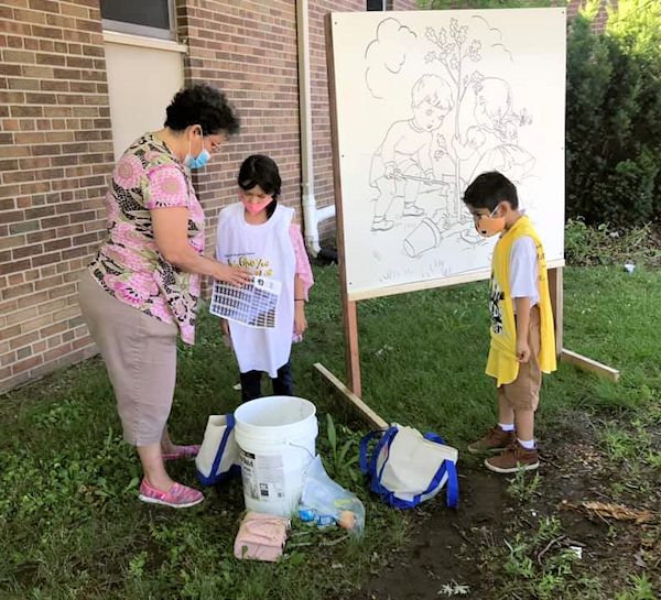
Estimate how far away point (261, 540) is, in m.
2.705
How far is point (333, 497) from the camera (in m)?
2.893
